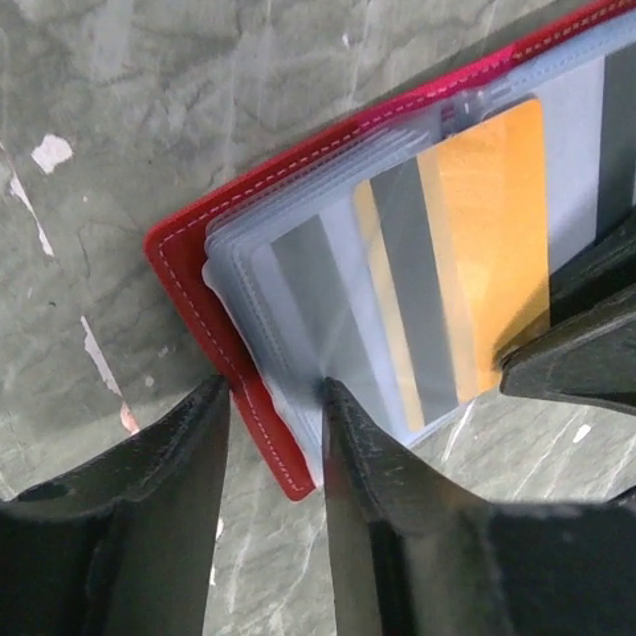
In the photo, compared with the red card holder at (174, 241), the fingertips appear lower.
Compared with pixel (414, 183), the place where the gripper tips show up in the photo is lower.
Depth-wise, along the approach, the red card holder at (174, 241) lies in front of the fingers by 1.4 centimetres.
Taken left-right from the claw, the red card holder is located 2.2 centimetres to the left.
